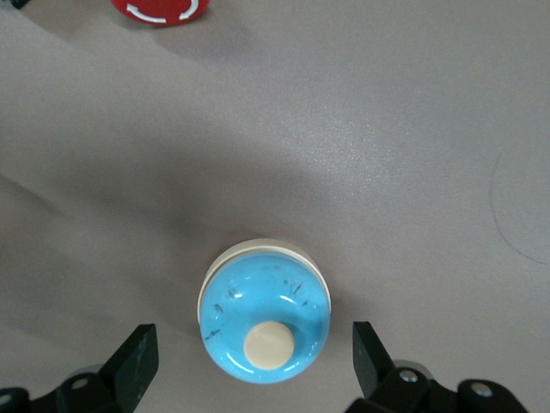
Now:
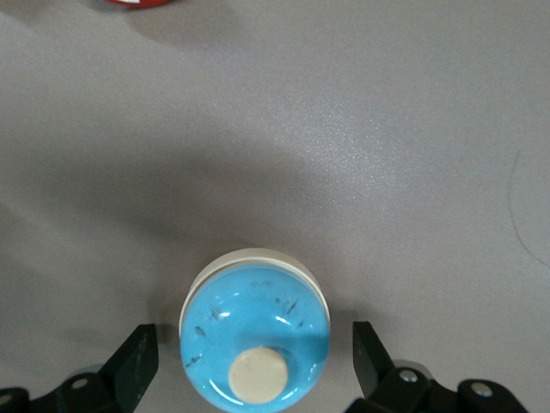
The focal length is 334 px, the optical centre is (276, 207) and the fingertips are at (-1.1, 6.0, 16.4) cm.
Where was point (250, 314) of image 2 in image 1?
[261, 294]
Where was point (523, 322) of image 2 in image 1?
[504, 307]
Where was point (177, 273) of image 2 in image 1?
[194, 260]
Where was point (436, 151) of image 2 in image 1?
[426, 153]
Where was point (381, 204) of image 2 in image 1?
[376, 200]
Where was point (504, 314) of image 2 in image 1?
[486, 300]
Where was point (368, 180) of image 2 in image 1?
[365, 178]
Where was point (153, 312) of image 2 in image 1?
[173, 296]
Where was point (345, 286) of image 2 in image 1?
[343, 273]
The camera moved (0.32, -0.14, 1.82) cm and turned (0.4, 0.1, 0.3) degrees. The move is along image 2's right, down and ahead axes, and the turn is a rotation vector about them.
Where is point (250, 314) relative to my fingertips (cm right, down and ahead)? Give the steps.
Match in image 1: (261, 294)
Lens distortion: small
Without the rotation = (261, 294) rotated by (-0.4, -0.1, -0.3) degrees = (261, 297)
Disparity in y = 297 − 314 = -17 px
Pixels from centre = 297 − 207 = 90 px
Depth = (focal length × move down − pixels from centre × move ahead) / disparity = (334 × (-0.14) − 90 × 1.82) / (-17) = (-46.76 − 163.8) / (-17) = -210.56 / (-17) = 12.4 cm
Right of the camera = (x − centre x) × depth / focal length = (250 − 276) × 12.4 / 334 = -1.0 cm
Down from the camera = (y − centre y) × depth / focal length = (314 − 207) × 12.4 / 334 = 4.0 cm
From the fingertips = (right, down, depth) − fingertips = (-1.0, 4.0, 12.4) − (-1.1, 6.0, 16.4) = (0.1, -2.0, -4.0) cm
Between the fingers? no
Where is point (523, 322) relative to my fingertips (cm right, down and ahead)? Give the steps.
Match in image 1: (504, 307)
Lens distortion: small
Without the rotation = (504, 307) rotated by (-0.4, -0.1, -0.3) degrees = (504, 308)
Disparity in x = 504 − 523 = -19 px
Pixels from centre = 504 − 276 = 228 px
Depth = (focal length × move right − pixels from centre × move ahead) / disparity = (334 × 0.32 − 228 × 1.82) / (-19) = (106.88 − 414.96) / (-19) = -308.08 / (-19) = 16.2 cm
Right of the camera = (x − centre x) × depth / focal length = (523 − 276) × 16.2 / 334 = 12.0 cm
Down from the camera = (y − centre y) × depth / focal length = (322 − 207) × 16.2 / 334 = 5.6 cm
From the fingertips = (right, down, depth) − fingertips = (12.0, 5.6, 16.2) − (-1.1, 6.0, 16.4) = (13.1, -0.4, -0.2) cm
Between the fingers? no
